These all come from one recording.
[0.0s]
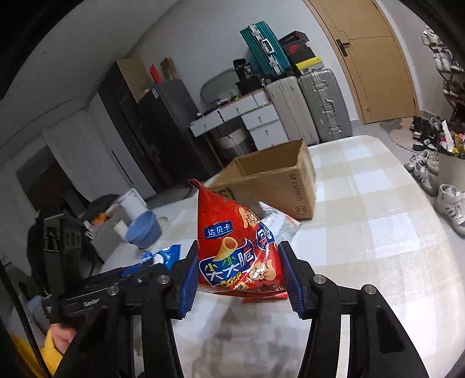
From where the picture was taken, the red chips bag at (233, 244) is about 10.2 centimeters away.
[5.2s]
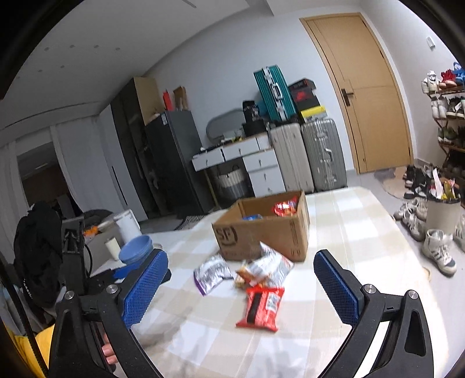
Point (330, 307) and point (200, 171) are 227.2 centimeters apart.
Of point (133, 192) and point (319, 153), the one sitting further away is point (133, 192).
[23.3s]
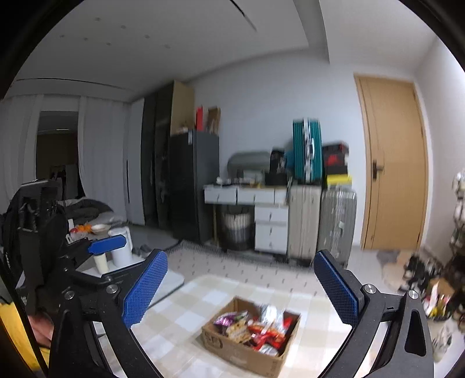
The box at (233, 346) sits 28.8 centimeters from the camera.
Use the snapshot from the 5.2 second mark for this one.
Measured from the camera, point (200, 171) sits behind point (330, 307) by 209.6 centimeters.
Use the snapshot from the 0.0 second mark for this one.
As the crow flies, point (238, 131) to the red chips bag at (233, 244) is 198.8 centimeters.
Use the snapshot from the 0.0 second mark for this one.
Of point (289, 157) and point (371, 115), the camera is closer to point (289, 157).
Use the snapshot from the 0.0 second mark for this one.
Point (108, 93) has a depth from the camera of 194.9 centimeters.
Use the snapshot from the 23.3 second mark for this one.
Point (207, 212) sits 235.0 centimeters from the camera.
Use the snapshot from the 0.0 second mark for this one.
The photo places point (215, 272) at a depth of 9.7 centimeters.
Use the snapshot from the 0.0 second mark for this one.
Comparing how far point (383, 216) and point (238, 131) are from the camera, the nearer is point (383, 216).
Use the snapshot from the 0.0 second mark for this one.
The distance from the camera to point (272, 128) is 169.2 centimeters.
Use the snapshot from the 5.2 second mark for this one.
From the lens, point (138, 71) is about 208.6 centimeters away.
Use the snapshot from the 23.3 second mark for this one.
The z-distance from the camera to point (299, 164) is 166.6 centimeters.
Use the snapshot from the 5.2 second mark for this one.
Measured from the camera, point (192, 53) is 198.6 centimeters away.
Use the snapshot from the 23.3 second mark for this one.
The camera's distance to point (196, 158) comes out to 213.0 centimeters.
